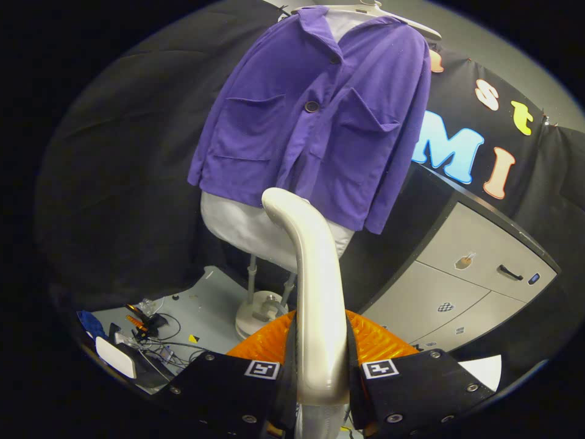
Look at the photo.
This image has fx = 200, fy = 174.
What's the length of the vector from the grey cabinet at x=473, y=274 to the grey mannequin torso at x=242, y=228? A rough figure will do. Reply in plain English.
That's roughly 48 cm.
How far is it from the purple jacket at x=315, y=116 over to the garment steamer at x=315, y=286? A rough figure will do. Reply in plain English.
roughly 26 cm
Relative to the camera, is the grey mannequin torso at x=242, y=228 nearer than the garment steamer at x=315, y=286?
no
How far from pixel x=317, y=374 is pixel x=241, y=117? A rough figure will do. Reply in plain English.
Roughly 39 cm in a straight line.
